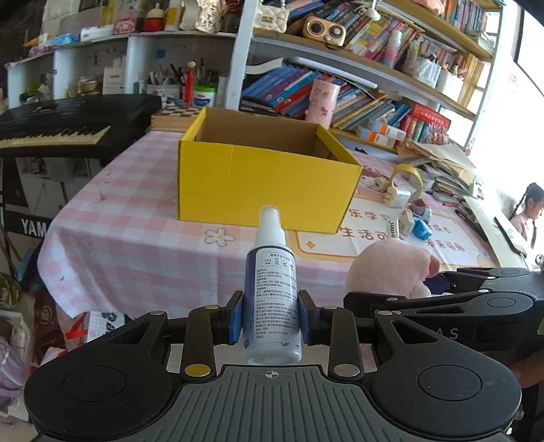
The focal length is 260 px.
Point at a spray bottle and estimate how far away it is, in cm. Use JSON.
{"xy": [271, 299], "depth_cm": 12.7}
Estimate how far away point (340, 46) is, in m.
0.625
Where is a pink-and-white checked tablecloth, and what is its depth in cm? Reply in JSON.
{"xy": [136, 238], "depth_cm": 29.1}
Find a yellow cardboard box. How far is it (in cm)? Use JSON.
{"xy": [265, 190], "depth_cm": 32.5}
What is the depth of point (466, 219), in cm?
58.5
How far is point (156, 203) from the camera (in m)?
0.352
